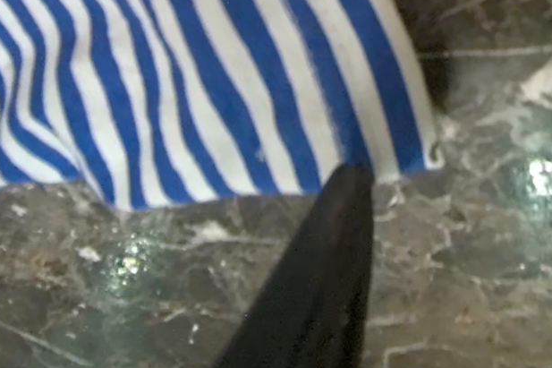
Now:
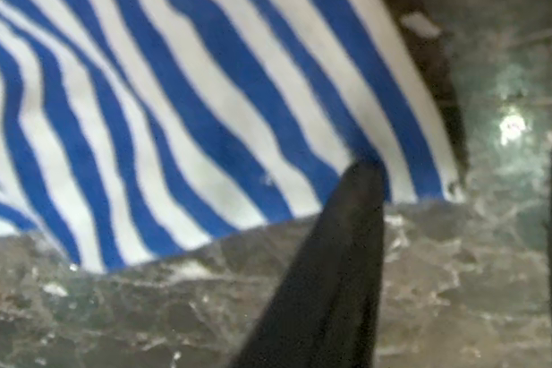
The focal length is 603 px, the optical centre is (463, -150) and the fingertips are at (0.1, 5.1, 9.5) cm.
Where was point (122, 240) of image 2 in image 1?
[147, 181]
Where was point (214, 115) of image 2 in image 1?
[222, 65]
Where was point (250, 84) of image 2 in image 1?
[253, 37]
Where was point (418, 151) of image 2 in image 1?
[401, 112]
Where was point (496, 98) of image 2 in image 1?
[475, 49]
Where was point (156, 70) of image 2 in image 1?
[180, 17]
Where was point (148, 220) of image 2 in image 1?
[169, 162]
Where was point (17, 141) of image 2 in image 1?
[68, 86]
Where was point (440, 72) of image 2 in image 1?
[427, 25]
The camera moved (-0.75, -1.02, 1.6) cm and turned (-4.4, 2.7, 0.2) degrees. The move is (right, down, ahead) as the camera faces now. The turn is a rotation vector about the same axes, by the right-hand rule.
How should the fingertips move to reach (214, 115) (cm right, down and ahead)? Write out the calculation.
Match in image 1: (222, 65)
Lens distortion: small
Corrected for the turn = (222, 65) rotated by (4.4, -2.7, -0.2) degrees = (195, 19)
Shift in y = 19 - 115 = -96 px
Pixels from centre = 19 - (-150) = 169 px
Depth = (focal length * move down - pixels from centre * move ahead) / shift = (603 * (-1.02) - 169 * 1.6) / (-96) = (-615.06 - 270.4) / (-96) = -885.46 / (-96) = 9.2 cm
Right of the camera ≈ -3.8 cm
Down from the camera ≈ 3.8 cm
From the fingertips = (right, down, depth) - fingertips = (-3.8, 3.8, 9.2) - (0.1, 5.1, 9.5) = (-3.9, -1.3, -0.3) cm
Between the fingers? maybe
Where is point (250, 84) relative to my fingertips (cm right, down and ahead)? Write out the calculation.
Match in image 1: (253, 37)
Lens distortion: small
Corrected for the turn = (253, 37) rotated by (4.4, -2.7, -0.2) degrees = (226, -9)
Shift in y = -9 - 84 = -93 px
Pixels from centre = -9 - (-150) = 141 px
Depth = (focal length * move down - pixels from centre * move ahead) / shift = (603 * (-1.02) - 141 * 1.6) / (-93) = (-615.06 - 225.6) / (-93) = -840.66 / (-93) = 9.0 cm
Right of the camera ≈ -3.2 cm
Down from the camera ≈ 3.3 cm
From the fingertips = (right, down, depth) - fingertips = (-3.2, 3.3, 9.0) - (0.1, 5.1, 9.5) = (-3.3, -1.8, -0.5) cm
Between the fingers? maybe
